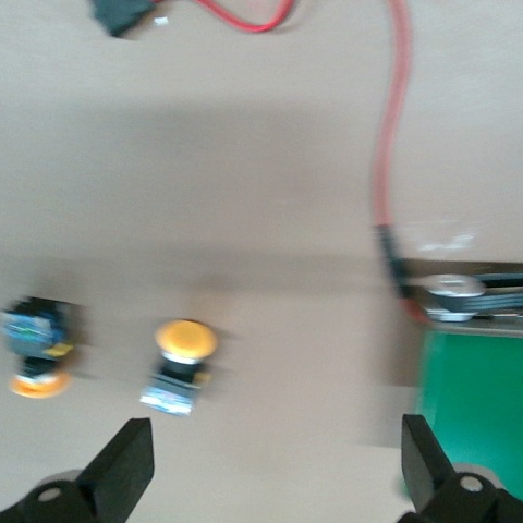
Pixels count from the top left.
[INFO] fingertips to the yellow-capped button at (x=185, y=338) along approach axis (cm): 16.4
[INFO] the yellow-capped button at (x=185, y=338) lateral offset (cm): left 8.4
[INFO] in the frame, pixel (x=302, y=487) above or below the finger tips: below
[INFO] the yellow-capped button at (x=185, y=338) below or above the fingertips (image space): above
